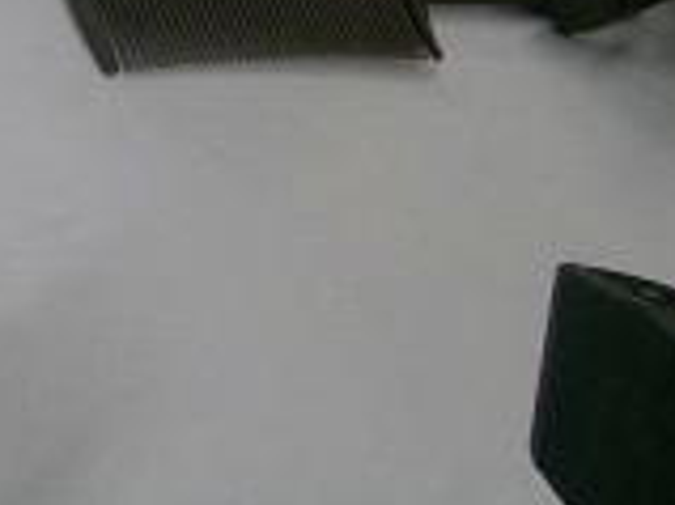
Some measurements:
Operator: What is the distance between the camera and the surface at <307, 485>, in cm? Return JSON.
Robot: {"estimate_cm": 18.3}
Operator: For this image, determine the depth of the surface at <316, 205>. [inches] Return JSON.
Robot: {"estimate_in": 9.0}
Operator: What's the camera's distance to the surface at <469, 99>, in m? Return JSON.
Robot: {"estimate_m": 0.286}
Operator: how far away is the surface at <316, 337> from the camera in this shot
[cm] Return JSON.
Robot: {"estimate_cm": 20.6}
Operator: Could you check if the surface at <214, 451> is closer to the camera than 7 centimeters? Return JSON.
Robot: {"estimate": false}
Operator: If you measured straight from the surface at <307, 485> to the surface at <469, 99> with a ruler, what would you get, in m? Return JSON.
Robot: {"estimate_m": 0.144}
